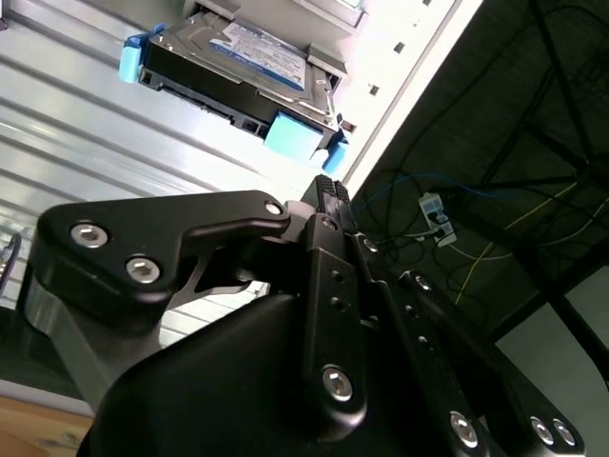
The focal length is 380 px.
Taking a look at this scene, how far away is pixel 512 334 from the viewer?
168.0cm

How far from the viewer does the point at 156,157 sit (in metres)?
0.376

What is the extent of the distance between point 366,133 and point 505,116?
3.390 feet

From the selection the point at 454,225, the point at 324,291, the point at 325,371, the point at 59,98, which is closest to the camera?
the point at 325,371

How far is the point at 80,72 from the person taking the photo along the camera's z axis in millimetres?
330

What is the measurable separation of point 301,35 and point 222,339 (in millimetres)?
294

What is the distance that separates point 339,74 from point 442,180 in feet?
3.667

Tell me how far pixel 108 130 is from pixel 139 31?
0.100 meters

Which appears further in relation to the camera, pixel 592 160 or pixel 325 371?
pixel 592 160

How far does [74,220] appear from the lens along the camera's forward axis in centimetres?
7.3

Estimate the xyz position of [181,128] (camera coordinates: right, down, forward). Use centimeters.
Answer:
(-11.7, -9.5, 35.9)

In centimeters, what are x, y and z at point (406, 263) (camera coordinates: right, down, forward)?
(41.4, 14.6, 151.0)

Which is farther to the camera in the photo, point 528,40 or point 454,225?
point 454,225

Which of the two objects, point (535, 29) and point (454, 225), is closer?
point (535, 29)

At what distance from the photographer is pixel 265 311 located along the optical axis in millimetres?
82

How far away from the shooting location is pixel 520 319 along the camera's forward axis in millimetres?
1645

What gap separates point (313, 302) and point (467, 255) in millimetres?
1547

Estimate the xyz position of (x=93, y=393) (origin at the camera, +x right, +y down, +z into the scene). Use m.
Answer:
(-0.037, 0.029, 0.066)

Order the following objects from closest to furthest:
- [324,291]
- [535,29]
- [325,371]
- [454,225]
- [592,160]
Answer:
[325,371], [324,291], [592,160], [535,29], [454,225]

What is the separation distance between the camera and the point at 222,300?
483 millimetres

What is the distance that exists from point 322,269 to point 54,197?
1.361 ft

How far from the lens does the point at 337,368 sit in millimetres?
68

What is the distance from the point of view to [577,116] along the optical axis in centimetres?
95.3
